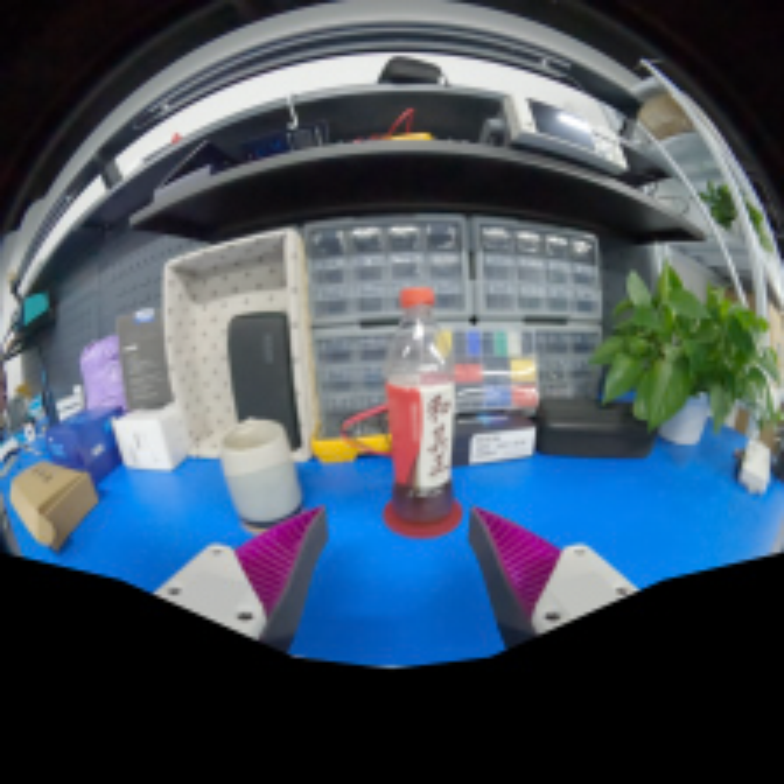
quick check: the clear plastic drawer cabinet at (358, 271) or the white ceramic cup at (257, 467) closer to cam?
white ceramic cup
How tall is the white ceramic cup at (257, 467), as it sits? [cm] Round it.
10
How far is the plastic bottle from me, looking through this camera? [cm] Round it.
25
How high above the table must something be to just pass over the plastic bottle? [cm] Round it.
23
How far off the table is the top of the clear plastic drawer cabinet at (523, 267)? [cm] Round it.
37
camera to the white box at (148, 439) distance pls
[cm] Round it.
38
